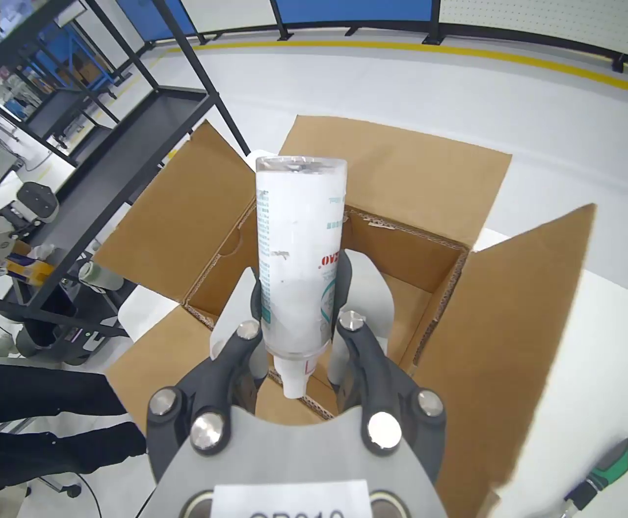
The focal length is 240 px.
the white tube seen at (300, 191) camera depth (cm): 8
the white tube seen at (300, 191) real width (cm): 3
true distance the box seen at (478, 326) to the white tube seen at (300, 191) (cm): 19
